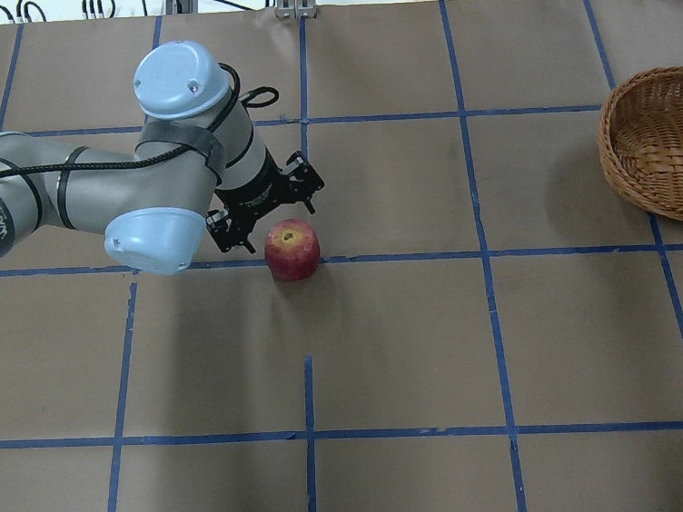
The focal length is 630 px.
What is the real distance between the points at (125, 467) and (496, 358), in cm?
48.5
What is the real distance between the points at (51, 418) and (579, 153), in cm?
82.3
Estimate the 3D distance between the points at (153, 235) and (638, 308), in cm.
65.4
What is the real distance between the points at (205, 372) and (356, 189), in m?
0.341
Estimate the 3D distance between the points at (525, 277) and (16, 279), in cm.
70.8
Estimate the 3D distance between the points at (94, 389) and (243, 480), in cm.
23.1
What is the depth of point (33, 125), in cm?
100.6
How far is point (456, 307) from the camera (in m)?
0.843
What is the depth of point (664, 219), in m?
0.870
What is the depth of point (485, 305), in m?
0.841
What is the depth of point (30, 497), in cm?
77.2
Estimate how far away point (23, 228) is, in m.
0.511
